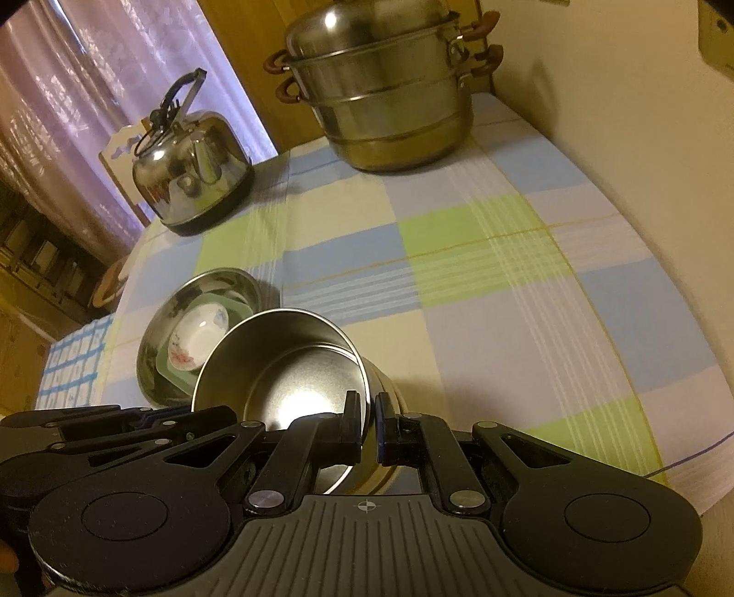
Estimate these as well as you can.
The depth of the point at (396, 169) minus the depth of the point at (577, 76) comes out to 18.6 cm.
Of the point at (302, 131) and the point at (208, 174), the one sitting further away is the point at (302, 131).
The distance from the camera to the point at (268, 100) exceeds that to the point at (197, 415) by 43.9 cm.
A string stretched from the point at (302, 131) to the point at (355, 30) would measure 35.1 cm.
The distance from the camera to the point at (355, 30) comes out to 32.8 cm.
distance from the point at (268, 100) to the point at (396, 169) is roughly 34.0 cm
